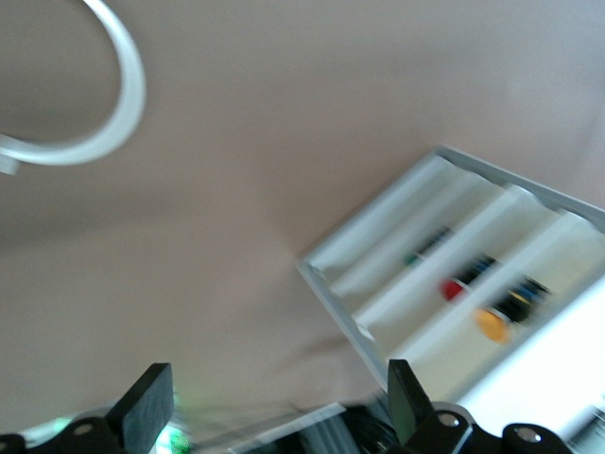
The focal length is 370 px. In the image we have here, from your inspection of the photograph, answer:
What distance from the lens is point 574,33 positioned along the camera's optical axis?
1.806 ft

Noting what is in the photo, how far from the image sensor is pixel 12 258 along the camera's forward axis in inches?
15.28

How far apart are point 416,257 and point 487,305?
0.409 feet

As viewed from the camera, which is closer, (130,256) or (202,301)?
(130,256)

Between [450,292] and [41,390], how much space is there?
0.550 metres

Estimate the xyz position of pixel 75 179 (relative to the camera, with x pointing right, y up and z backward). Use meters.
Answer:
(-0.237, 0.053, -0.374)

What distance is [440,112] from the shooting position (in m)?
0.522

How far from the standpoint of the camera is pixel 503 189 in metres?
0.463

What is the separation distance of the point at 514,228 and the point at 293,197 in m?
0.283

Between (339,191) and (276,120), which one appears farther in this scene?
(339,191)

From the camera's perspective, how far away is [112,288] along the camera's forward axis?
45.2 cm

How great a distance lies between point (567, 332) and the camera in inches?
14.32

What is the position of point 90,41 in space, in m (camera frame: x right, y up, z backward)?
(-0.192, 0.169, -0.324)

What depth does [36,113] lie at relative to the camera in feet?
1.096

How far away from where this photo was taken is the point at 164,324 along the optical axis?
0.513m

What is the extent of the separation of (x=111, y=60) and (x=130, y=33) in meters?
0.030

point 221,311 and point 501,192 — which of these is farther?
point 221,311
